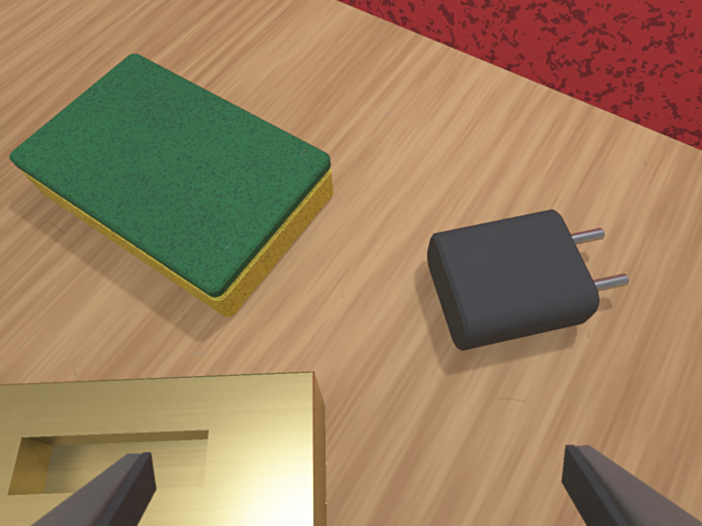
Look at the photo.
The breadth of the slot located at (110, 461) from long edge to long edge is 13 mm.
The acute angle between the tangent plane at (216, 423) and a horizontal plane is 0 degrees.
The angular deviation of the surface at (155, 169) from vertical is 90 degrees.
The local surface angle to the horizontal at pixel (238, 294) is 90 degrees.
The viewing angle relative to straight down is 27 degrees.
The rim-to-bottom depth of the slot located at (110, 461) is 15 mm.
